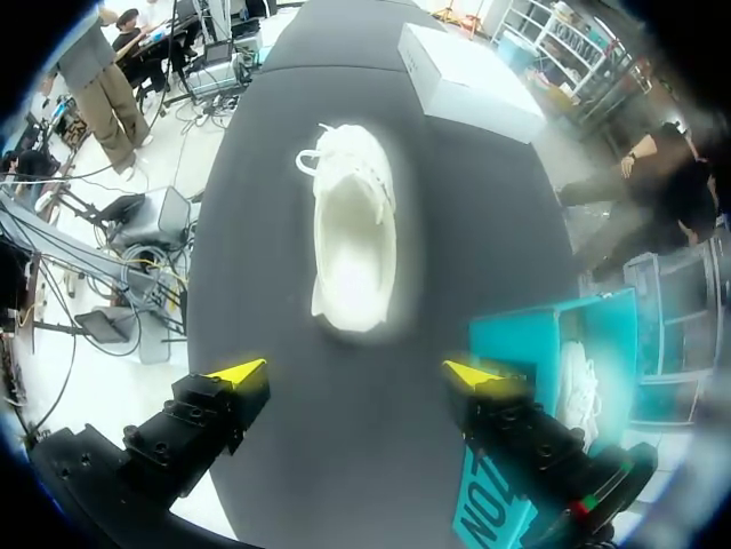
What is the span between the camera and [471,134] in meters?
0.395

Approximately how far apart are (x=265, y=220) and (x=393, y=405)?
0.303 m

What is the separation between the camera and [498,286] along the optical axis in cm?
32.6

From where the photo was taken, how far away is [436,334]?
302 mm

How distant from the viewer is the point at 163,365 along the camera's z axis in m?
0.813

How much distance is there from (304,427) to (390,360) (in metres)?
0.142

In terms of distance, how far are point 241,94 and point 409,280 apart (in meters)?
1.922

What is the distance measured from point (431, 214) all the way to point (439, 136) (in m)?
0.182

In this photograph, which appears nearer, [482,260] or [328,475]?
[328,475]

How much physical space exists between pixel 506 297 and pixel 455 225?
0.457ft

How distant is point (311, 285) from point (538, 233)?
417mm

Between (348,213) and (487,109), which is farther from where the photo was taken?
(487,109)

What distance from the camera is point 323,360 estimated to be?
0.283 m

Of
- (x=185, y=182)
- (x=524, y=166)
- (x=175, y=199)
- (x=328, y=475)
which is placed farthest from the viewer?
(x=185, y=182)

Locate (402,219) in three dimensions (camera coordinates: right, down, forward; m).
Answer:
(0.063, -0.083, 0.333)

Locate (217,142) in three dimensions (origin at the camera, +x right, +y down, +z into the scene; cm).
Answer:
(-91.0, -87.5, 118.8)

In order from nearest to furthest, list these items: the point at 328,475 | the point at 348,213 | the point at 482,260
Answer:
the point at 348,213 → the point at 328,475 → the point at 482,260

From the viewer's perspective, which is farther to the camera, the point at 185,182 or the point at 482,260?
the point at 185,182

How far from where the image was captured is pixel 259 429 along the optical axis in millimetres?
254

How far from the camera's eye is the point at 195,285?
0.936ft

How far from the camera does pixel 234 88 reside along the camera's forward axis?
123.2 centimetres

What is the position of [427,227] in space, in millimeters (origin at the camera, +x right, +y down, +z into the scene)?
(101, -73, 334)

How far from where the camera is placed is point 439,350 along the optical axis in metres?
0.298
